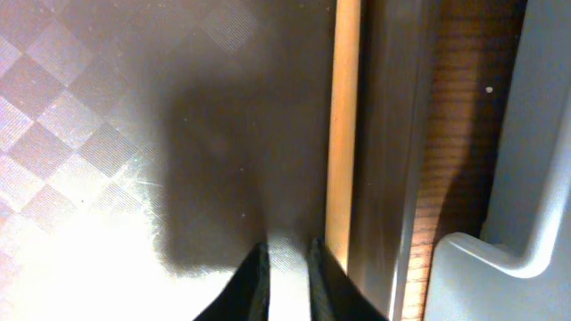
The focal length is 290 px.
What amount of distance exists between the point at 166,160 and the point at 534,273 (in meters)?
0.106

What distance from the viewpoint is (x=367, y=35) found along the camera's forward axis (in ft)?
0.271

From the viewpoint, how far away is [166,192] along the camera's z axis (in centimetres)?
8.8

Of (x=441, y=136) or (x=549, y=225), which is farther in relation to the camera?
(x=441, y=136)

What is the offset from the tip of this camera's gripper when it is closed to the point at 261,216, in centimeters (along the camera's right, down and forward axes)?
(-0.7, -1.6, -0.1)

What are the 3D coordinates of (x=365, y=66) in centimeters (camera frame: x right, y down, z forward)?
(2.4, -2.7, 8.5)

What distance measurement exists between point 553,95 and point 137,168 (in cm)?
11.3

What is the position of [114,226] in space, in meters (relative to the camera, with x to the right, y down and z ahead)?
(-0.051, 0.020, 0.088)

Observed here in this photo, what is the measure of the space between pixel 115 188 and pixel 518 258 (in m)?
0.118

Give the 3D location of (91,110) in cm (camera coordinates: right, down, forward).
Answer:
(-5.3, -1.4, 8.0)

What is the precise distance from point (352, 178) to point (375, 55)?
0.123ft

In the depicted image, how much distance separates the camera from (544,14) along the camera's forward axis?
0.075 m

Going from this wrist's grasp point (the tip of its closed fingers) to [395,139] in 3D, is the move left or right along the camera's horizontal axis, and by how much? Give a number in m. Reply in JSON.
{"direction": "right", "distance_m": 0.035}

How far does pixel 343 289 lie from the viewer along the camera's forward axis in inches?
2.44

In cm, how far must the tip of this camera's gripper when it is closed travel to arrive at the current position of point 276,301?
1.7

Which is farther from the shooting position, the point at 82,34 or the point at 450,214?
the point at 450,214

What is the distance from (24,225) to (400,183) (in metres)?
0.113

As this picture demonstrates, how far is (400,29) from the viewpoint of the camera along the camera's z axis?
82 millimetres

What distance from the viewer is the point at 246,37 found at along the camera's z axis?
0.082 meters

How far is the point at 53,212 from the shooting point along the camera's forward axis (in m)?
0.084

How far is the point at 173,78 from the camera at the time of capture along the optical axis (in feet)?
0.268

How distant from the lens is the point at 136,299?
3.69 inches
